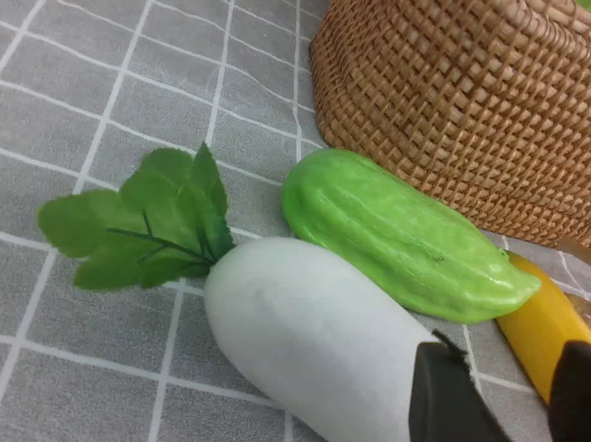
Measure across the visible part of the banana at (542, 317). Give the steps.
Physical size ≈ 4.0 cm
Opposite edges: (508, 343), (567, 299)
Apparent size = √((567 − 508)² + (343 − 299)²) = 74 px
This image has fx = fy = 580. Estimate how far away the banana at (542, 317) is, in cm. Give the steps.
Depth = focal length × physical size ÷ apparent size = 580 × 4.0 ÷ 74 = 31.4 cm
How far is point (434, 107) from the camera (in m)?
0.302
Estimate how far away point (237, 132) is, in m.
0.319
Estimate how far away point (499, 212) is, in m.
0.360
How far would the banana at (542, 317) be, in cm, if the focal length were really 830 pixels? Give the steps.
Depth = focal length × physical size ÷ apparent size = 830 × 4.0 ÷ 74 = 44.9 cm
